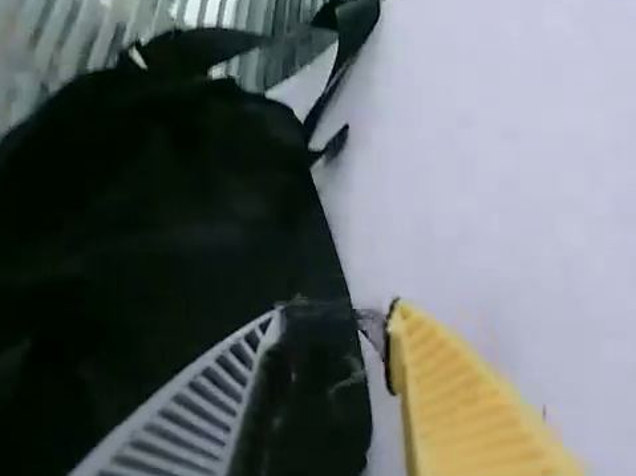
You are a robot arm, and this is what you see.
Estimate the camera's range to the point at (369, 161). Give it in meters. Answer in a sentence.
Looking through the camera, the point at (369, 161) is about 0.315 m away.

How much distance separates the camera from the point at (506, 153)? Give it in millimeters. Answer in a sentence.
The camera is separated from the point at (506, 153) by 263 mm.

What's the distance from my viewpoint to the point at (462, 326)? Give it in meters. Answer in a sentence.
The estimated depth of the point at (462, 326) from the camera is 0.257 m.

